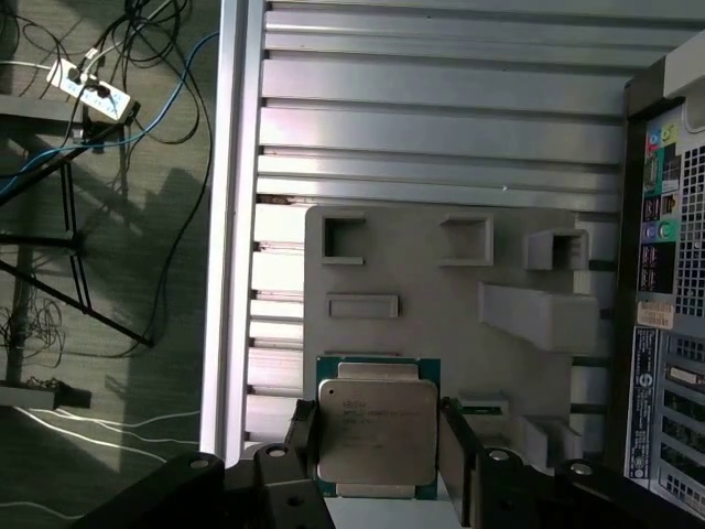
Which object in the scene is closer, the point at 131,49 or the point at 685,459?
the point at 685,459

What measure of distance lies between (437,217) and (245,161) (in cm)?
16.4

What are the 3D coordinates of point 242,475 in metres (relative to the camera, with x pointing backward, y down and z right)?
(-0.107, 0.050, -0.026)

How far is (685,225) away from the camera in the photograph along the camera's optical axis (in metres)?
0.290

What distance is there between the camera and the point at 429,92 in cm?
35.6

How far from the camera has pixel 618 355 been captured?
339 millimetres

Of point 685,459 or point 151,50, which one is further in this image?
point 151,50

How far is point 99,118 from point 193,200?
341 mm

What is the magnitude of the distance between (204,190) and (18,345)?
2.294 ft

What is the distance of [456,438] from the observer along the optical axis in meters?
0.128

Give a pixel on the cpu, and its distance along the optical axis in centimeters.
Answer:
(377,435), 15.4 centimeters

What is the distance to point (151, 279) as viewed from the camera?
120.9 centimetres

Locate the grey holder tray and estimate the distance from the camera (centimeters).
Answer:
(441,287), 35.1 centimeters

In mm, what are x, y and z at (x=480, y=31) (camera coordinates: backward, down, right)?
(-354, -198, 107)

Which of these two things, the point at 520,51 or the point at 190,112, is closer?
the point at 520,51

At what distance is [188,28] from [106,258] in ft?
2.239

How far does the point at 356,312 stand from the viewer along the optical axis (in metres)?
0.341

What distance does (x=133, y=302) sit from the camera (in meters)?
1.213

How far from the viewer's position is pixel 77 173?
121.3cm
